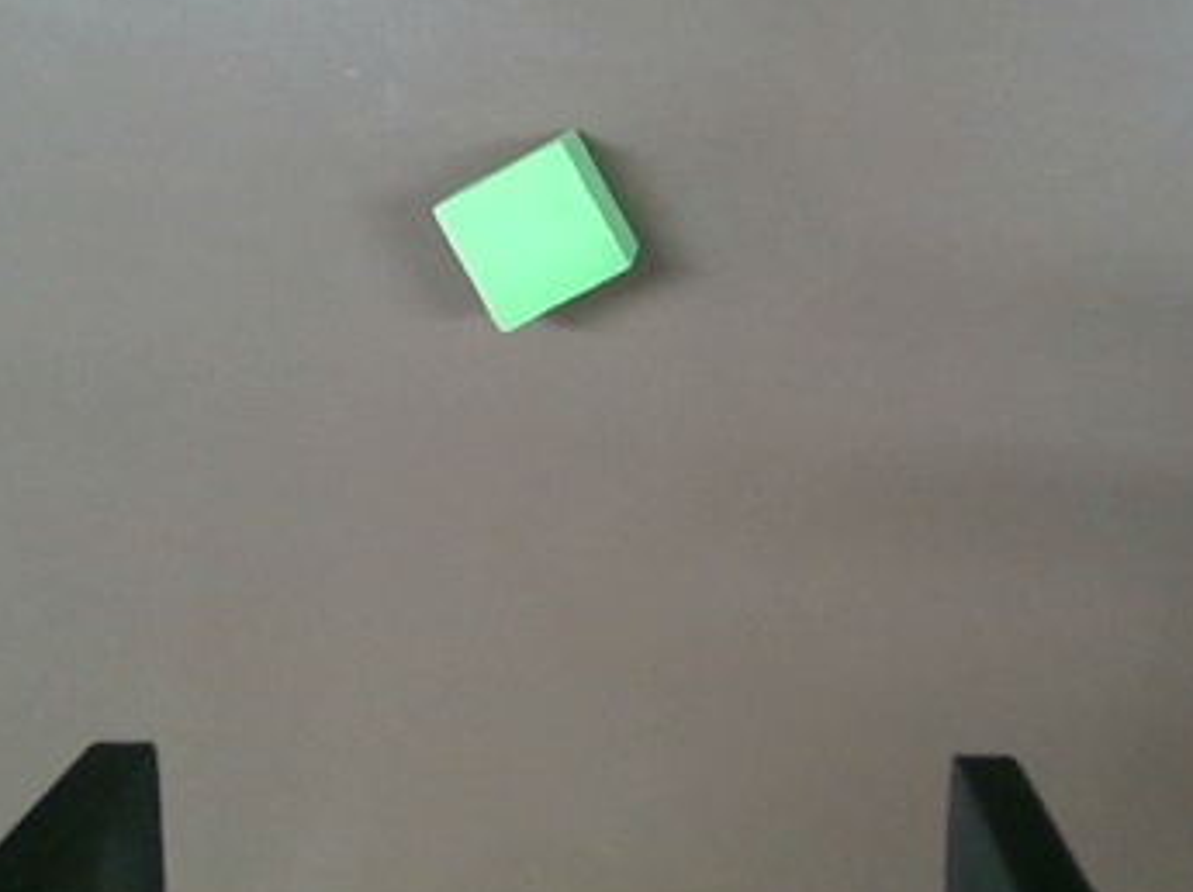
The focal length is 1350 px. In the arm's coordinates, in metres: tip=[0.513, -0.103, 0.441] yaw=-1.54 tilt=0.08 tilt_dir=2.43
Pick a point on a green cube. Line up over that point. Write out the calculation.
Green cube: pixel (541, 233)
Where the gripper would land: (672, 311)
Error right in the picture ≈ -0.050 m
Error up in the picture ≈ 0.042 m
Picture right, in the arm's axes = (cos(yaw), sin(yaw)) = (cos(-1.54), sin(-1.54)) = (0.031, -1.000)
Picture up, in the arm's axes = (-sin(yaw), cos(yaw)) = (1.000, 0.031)
Move = error right × picture right + error up × picture up = -0.050 × (0.031, -1.000) + 0.042 × (1.000, 0.031) = (0.040, 0.051) m
Goal = tip + move = (0.513, -0.103) + (0.040, 0.051) = (0.553, -0.052) m
Length of the move = √(0.040² + 0.051²) = 0.065 m
Lined up to begin with (within 0.02 m)? 0.065 ≥ 0.02, so no
